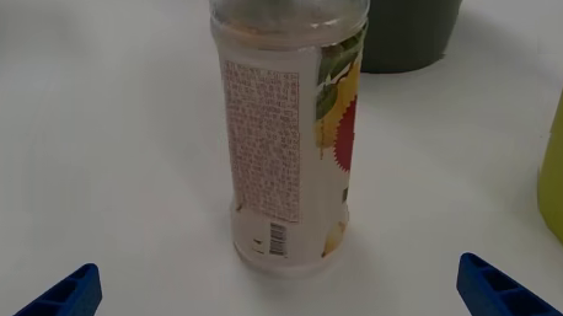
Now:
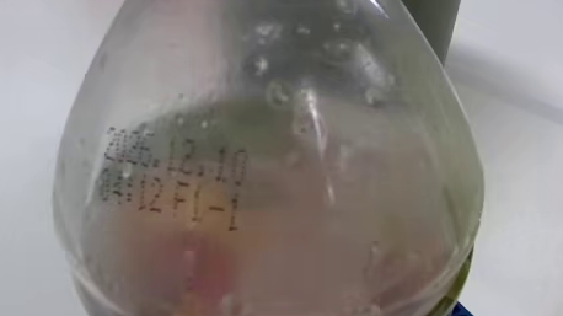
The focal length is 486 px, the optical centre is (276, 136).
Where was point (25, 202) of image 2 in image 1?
[141, 80]
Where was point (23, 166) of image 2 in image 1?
[139, 59]
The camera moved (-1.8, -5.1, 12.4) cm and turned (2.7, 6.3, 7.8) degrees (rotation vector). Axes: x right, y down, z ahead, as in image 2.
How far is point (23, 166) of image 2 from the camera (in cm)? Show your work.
Same point in image 1: (139, 59)
Lens distortion: small
With the camera's turn undone = (139, 59) rotated by (-2.7, -6.3, -7.8) degrees = (72, 103)
Shift in y = 103 - 166 = -63 px
Pixels from centre = 103 - 136 = -33 px
Depth = (focal length · move down - pixels from centre · move ahead) / shift = (486 · (-5.1) - (-33) · 12.4) / (-63) = (-2478.6 - (-409.2)) / (-63) = -2069.4 / (-63) = 32.8 cm
